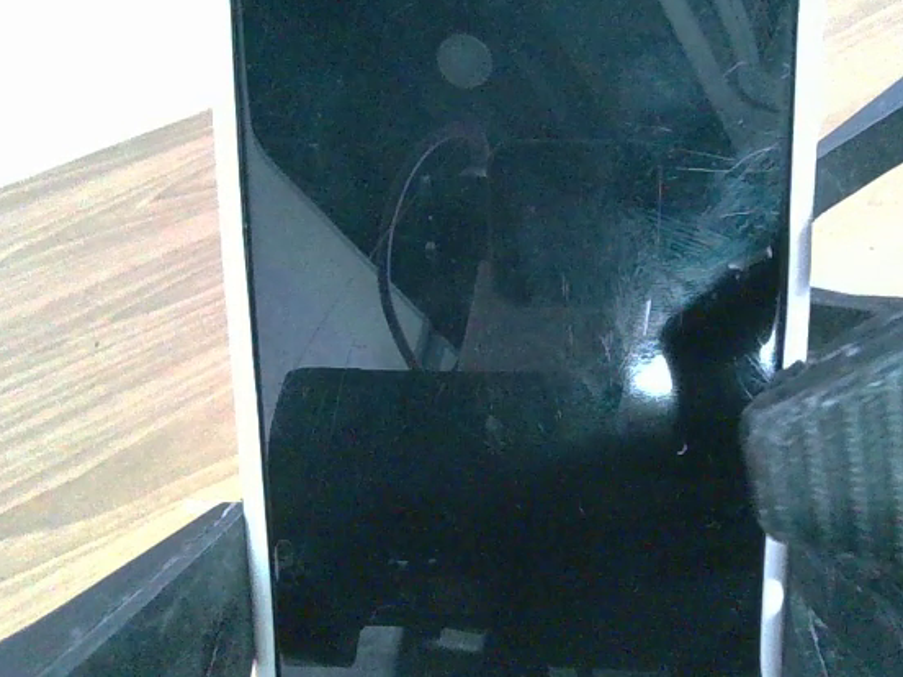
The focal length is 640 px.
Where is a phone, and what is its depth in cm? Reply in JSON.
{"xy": [516, 139], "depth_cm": 7.8}
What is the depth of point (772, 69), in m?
0.076
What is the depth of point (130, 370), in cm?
36.3
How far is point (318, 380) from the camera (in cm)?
8.3
